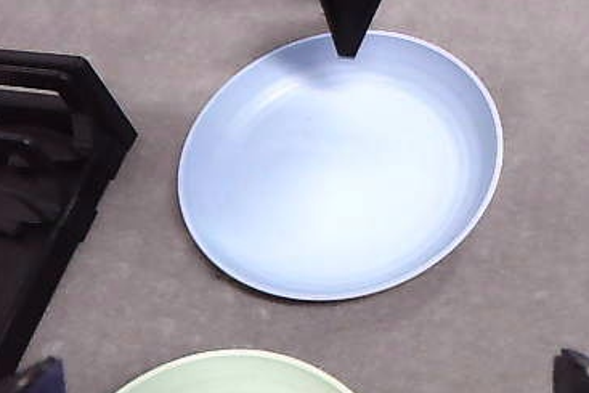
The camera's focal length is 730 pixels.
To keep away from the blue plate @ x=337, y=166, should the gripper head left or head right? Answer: Left.
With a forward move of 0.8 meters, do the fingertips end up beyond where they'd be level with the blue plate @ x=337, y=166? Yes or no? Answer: Yes.
